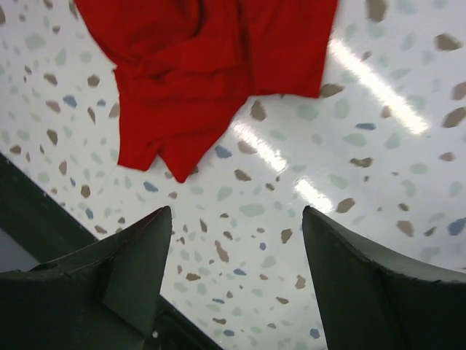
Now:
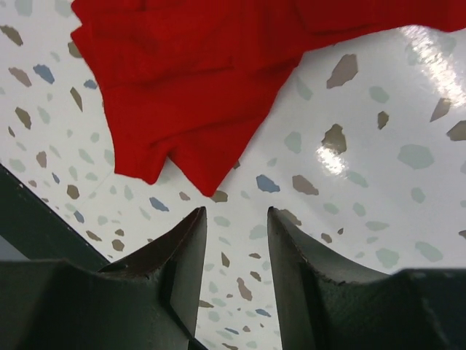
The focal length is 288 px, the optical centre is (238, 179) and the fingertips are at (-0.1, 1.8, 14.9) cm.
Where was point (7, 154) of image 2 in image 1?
[36, 170]
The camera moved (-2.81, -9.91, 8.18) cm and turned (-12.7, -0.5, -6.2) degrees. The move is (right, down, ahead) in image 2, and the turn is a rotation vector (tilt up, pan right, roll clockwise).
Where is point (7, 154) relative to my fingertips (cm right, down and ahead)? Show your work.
In image 1: (36, 170)
Lens distortion: small
Without the rotation = (36, 170) rotated by (12.7, 0.5, 6.2) degrees = (37, 82)
Disparity in y = 82 - 154 = -72 px
Pixels from centre = 82 - 179 = -97 px
Depth = (focal length * move down - pixels from centre * move ahead) / disparity = (288 * (-9.91) - (-97) * 8.18) / (-72) = (-2854.08 - (-793.46)) / (-72) = -2060.62 / (-72) = 28.6 cm
Right of the camera ~ -23.4 cm
Down from the camera ~ -2.5 cm
From the fingertips = (right, down, depth) - fingertips = (-23.4, -2.5, 28.6) - (-0.1, 1.8, 14.9) = (-23.3, -4.3, 13.7) cm
If I closed now, would that point be between the fingertips? no
